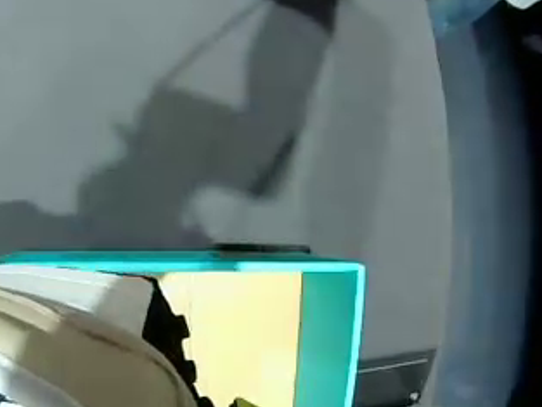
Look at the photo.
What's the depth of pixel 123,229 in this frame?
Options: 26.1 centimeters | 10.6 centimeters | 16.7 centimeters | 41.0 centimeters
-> 41.0 centimeters
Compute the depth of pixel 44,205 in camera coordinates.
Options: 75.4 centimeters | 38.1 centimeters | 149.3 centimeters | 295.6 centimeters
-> 38.1 centimeters
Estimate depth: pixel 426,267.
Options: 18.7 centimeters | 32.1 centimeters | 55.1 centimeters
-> 55.1 centimeters
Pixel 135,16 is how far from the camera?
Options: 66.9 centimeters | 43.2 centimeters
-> 43.2 centimeters
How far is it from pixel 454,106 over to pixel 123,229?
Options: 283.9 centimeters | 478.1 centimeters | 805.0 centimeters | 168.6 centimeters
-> 168.6 centimeters
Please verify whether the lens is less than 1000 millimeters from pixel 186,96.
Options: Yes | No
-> Yes
